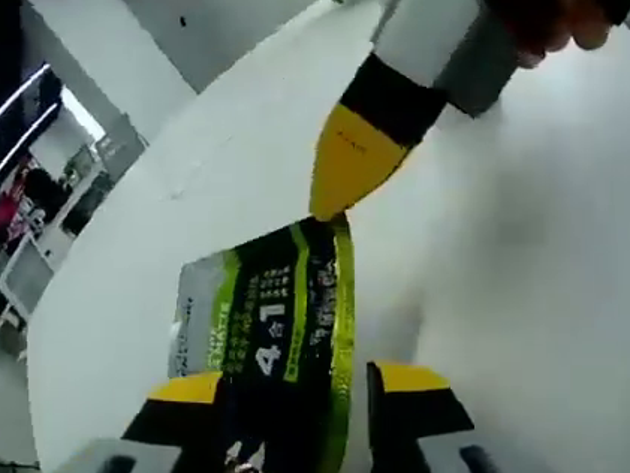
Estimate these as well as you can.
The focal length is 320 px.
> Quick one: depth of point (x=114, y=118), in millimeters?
About 2244 millimetres
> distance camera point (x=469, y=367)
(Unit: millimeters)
About 113 millimetres
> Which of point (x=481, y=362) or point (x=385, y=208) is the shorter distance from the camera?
Point (x=481, y=362)
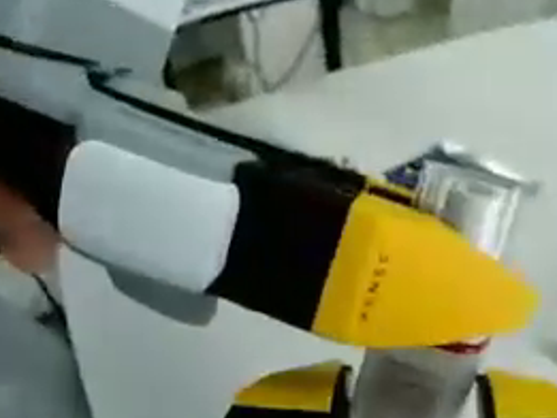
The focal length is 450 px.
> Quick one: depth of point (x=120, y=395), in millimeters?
About 259 millimetres
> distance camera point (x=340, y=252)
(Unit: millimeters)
About 75 millimetres
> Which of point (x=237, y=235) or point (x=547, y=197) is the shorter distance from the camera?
Point (x=237, y=235)
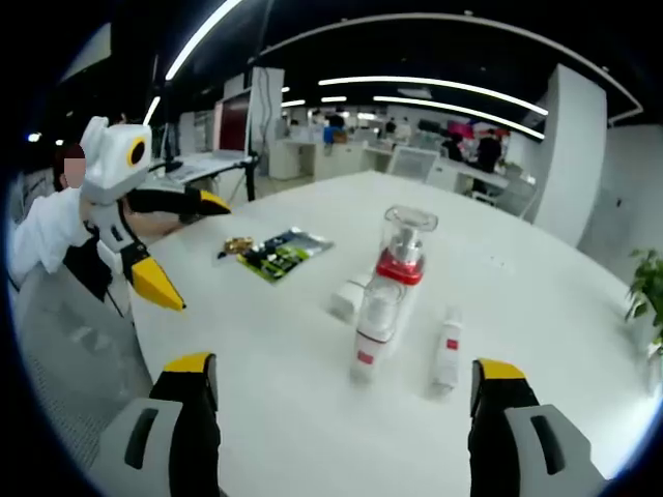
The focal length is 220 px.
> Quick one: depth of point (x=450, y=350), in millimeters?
About 210 millimetres
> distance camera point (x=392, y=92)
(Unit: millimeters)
About 3534 millimetres
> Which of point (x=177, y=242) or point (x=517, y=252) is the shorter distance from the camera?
Point (x=177, y=242)
